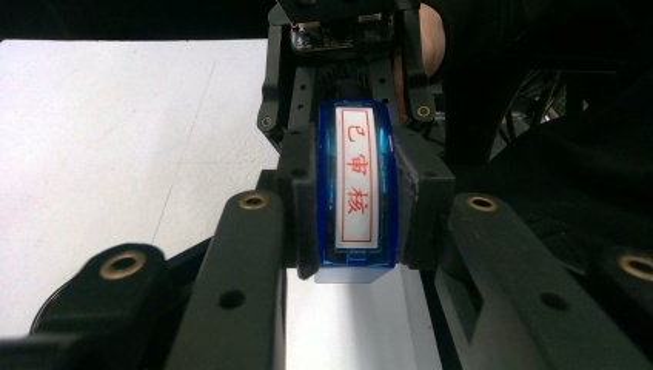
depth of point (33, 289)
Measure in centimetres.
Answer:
It's about 22.9 centimetres away.
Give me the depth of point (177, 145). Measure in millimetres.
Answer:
The depth is 326 millimetres.
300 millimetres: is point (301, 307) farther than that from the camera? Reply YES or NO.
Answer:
NO
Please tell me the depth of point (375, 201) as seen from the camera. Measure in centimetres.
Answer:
Its depth is about 9.0 centimetres.
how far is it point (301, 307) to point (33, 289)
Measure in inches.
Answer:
I'd say 7.3 inches.
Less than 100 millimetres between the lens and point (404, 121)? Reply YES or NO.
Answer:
NO
